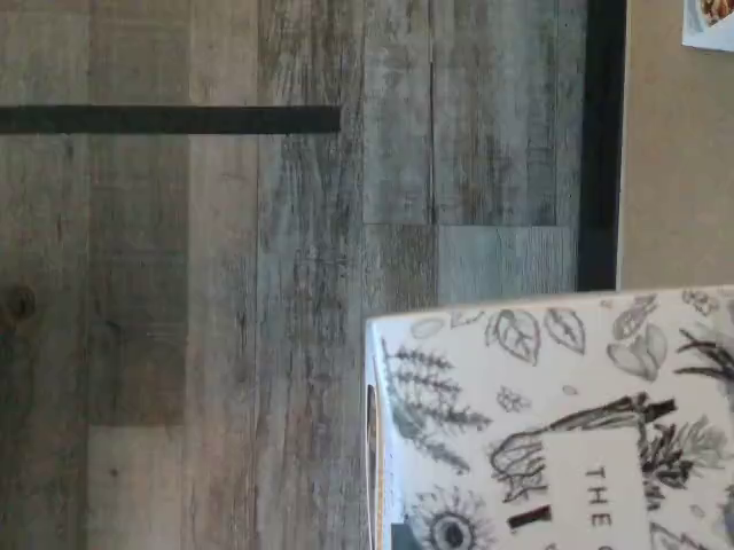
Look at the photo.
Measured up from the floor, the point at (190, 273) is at 0.0 cm.
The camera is 47.5 cm above the floor.
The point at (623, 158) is 7.2 cm above the floor.
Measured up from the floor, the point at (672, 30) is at 7.5 cm.
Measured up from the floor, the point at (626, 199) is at 7.2 cm.
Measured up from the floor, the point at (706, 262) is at 7.3 cm.
